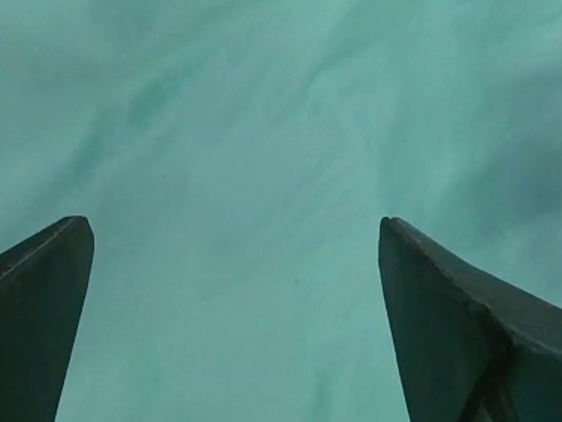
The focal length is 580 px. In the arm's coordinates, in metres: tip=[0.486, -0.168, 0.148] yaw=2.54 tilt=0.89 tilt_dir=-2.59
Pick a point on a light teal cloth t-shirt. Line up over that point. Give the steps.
Light teal cloth t-shirt: at (157, 3)
Spot straight below the gripper: (115, 171)
Gap right in the picture ≈ 0.021 m
Gap up in the picture ≈ 0.077 m
Picture right, in the arm's axes = (cos(yaw), sin(yaw)) = (cos(2.54), sin(2.54)) = (-0.824, 0.566)
Picture up, in the arm's axes = (-sin(yaw), cos(yaw)) = (-0.566, -0.824)
Move = gap right · picture right + gap up · picture up = 0.021 · (-0.824, 0.566) + 0.077 · (-0.566, -0.824) = (-0.061, -0.052) m
New position = tip + move = (0.486, -0.168) + (-0.061, -0.052) = (0.425, -0.220) m
Length of the move = √((-0.061)² + (-0.052)²) = 0.080 m
Lined up before the move (within 0.02 m)? 0.080 ≥ 0.02, so no
